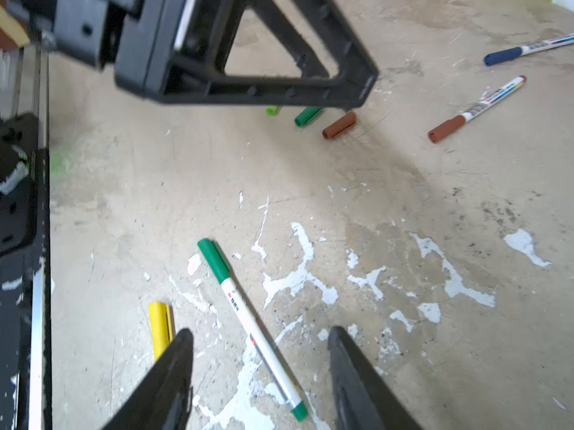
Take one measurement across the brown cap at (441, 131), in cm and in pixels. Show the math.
Real span: about 4.2 cm
Opposite edges: (429, 139), (464, 117)
Span in the image = sqrt((464 - 429)^2 + (139 - 117)^2) = 41 px
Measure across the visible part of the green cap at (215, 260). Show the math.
Real span: about 3.8 cm
Opposite edges: (203, 238), (226, 278)
Span in the image = sqrt((226 - 203)^2 + (278 - 238)^2) = 46 px
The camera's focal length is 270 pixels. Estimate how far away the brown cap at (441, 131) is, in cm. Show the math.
Distance from the camera = focal length * real span / span in the image = 270 * 4.2 / 41 = 27.7 cm
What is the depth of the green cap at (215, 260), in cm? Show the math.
Distance from the camera = focal length * real span / span in the image = 270 * 3.8 / 46 = 22.3 cm
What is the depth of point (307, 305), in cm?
21.1
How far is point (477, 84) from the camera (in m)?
0.31
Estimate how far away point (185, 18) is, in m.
0.07
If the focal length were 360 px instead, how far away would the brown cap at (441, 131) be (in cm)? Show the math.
Distance from the camera = focal length * real span / span in the image = 360 * 4.2 / 41 = 36.9 cm
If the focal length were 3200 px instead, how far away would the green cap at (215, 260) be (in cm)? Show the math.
Distance from the camera = focal length * real span / span in the image = 3200 * 3.8 / 46 = 264.3 cm
